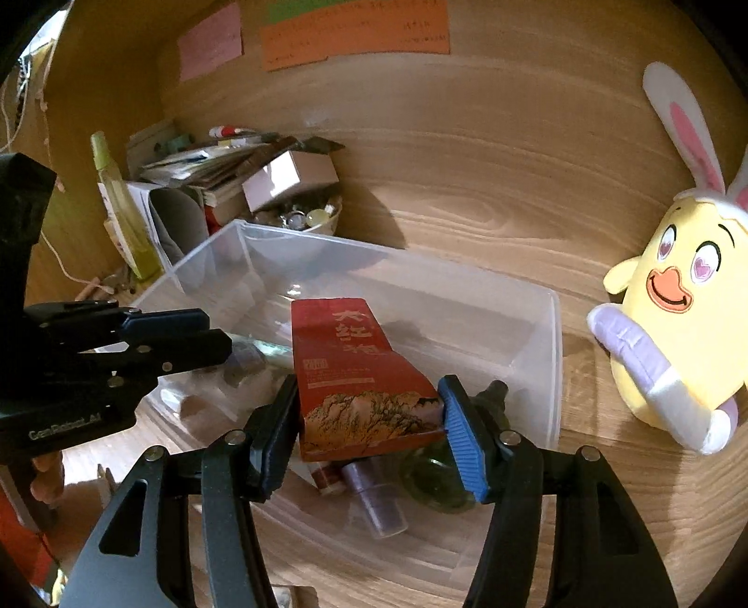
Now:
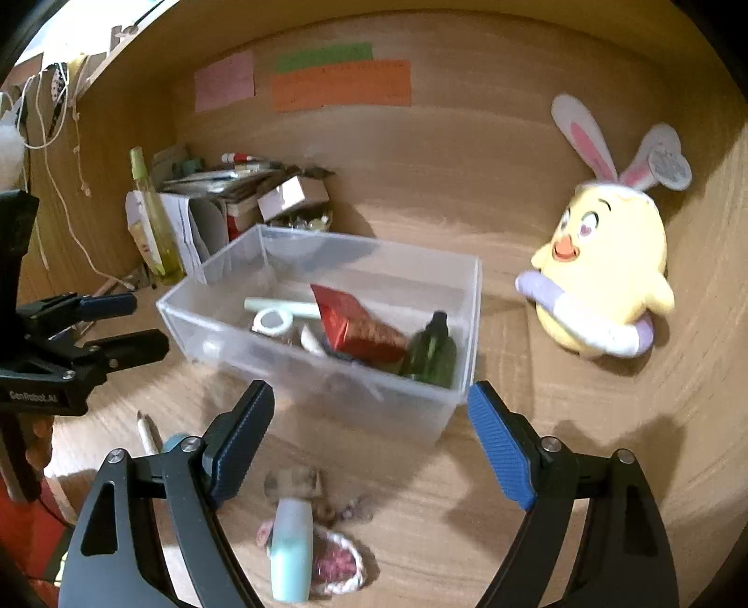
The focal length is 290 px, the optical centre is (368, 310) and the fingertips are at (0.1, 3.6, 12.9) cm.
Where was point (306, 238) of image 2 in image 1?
[302, 240]
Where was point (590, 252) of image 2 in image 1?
[706, 304]
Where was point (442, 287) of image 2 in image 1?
[496, 318]
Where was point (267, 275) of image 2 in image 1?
[251, 286]
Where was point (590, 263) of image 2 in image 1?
[704, 321]
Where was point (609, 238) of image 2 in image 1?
[732, 288]
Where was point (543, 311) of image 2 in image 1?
[628, 375]
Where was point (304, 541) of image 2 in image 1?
out of view
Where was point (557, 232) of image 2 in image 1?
[652, 254]
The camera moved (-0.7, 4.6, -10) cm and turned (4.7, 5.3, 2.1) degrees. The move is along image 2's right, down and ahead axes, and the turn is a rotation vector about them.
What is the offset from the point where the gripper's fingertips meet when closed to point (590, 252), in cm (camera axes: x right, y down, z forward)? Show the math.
In image 1: (706, 304)
Lens distortion: too large to triangulate
Depth ≈ 19.2 cm
Right of the camera ≈ 19.1 cm
Down from the camera ≈ -5.0 cm
From the fingertips = (right, down, depth) - fingertips = (19.1, -5.0, 19.2) - (0.1, 3.6, 12.9) = (19.0, -8.6, 6.3) cm
Between the fingers? no
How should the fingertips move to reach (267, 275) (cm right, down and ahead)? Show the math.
In image 1: (251, 286)
Lens distortion: small
With the camera's turn undone = (251, 286) rotated by (-4.7, -5.3, -2.1) degrees = (218, 314)
Parallax in x = 218 - 267 = -49 px
Pixels from centre = 218 - 368 = -150 px
Depth = (focal length × move right - pixels from centre × move ahead) / parallax = (290 × (-0.7) - (-150) × (-10)) / (-49) = (-203 - 1500) / (-49) = -1703 / (-49) = 34.8 cm
Right of the camera ≈ -12.8 cm
Down from the camera ≈ -4.4 cm
From the fingertips = (right, down, depth) - fingertips = (-12.8, -4.4, 34.8) - (0.1, 3.6, 12.9) = (-12.9, -8.0, 21.9) cm
Between the fingers? no
